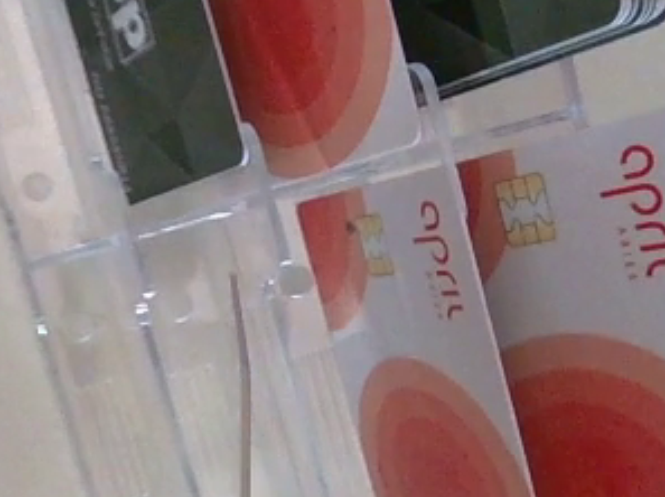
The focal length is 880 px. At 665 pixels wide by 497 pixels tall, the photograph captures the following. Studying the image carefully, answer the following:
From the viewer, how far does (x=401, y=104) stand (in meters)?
0.143

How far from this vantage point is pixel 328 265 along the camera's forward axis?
0.179 metres

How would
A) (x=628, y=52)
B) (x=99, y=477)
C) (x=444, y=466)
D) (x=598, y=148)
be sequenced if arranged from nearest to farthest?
(x=598, y=148), (x=444, y=466), (x=99, y=477), (x=628, y=52)

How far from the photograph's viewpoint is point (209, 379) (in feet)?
0.737

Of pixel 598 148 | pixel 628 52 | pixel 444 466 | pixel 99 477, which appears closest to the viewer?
pixel 598 148

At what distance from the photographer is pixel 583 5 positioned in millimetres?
128

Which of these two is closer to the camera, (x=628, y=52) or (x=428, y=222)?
(x=428, y=222)

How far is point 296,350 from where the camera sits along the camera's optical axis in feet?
0.736

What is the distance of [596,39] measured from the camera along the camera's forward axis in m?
0.130

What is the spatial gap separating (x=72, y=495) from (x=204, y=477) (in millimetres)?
35

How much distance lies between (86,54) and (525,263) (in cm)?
10.5

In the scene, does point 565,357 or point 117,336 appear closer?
point 565,357

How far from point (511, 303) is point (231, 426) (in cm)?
9.9

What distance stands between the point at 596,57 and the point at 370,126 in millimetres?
123

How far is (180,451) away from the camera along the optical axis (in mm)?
223

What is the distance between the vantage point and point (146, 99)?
17.7cm

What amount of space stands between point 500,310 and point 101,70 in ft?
0.321

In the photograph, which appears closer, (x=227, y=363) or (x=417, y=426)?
(x=417, y=426)

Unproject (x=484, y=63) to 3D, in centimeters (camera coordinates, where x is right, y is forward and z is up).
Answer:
(2.3, 14.1, 2.8)

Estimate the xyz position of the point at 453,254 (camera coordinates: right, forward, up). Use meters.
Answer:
(0.019, 0.142, -0.001)

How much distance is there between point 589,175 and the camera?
0.459 ft

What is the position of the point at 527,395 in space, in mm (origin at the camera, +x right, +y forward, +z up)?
(33, 156, -26)

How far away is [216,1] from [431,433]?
3.54 inches
